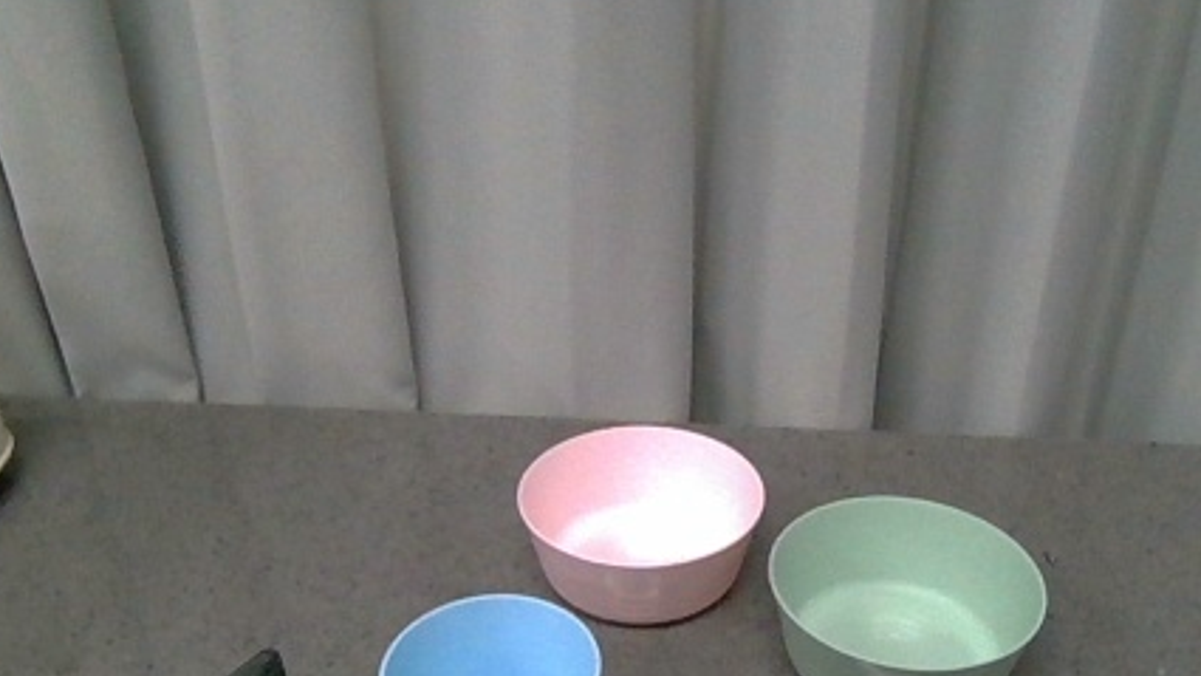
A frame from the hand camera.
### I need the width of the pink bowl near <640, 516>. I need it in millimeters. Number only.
116

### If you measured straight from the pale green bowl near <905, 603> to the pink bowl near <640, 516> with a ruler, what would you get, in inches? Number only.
5.8

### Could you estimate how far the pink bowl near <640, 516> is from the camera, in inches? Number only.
24.0

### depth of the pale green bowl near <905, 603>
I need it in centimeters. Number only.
54.3

